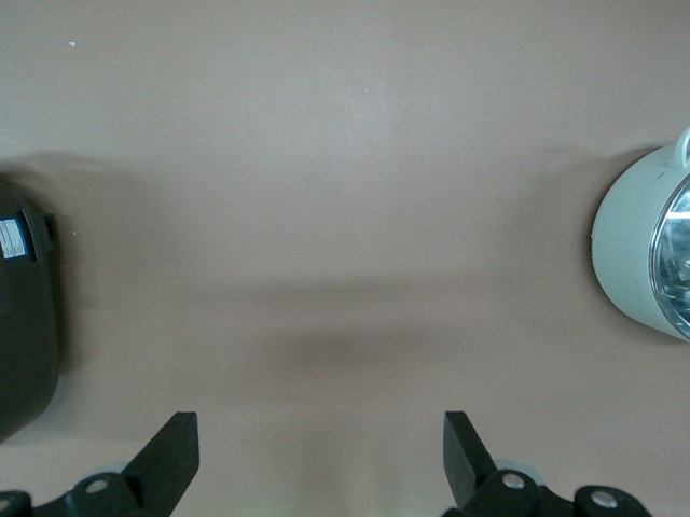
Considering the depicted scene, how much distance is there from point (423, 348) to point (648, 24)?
0.51m

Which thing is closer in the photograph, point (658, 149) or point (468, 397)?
point (658, 149)

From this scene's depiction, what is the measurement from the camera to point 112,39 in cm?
53.2

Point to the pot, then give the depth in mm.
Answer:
(647, 259), 446 mm

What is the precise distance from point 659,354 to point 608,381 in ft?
0.26

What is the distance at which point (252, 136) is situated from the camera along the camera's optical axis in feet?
1.81

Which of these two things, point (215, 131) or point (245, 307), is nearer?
point (215, 131)

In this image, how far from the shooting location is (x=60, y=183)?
56.5 cm

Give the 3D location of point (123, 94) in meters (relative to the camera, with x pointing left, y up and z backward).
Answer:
(0.295, 0.222, -0.544)

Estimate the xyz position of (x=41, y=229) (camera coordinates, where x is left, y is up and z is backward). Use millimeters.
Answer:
(395, 43, -533)

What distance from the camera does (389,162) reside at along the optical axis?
1.814 feet

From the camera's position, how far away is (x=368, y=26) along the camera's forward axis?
1.723 ft

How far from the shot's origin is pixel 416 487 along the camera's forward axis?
2.078 ft

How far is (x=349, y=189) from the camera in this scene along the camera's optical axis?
0.56 meters

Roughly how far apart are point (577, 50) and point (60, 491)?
97.6 cm

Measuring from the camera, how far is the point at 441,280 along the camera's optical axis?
579 mm

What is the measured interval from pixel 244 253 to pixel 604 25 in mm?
549
